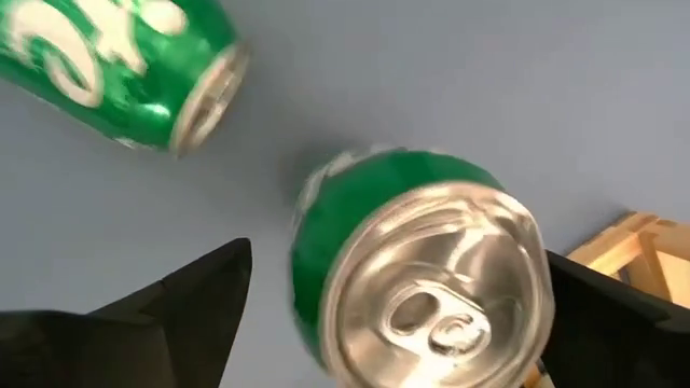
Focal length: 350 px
In which direction and by how much should the end effector translate sideways to align with the green Sprite can seen at (423, 294), in millimeters? Reply in plain English.
Approximately 6 mm to the right.
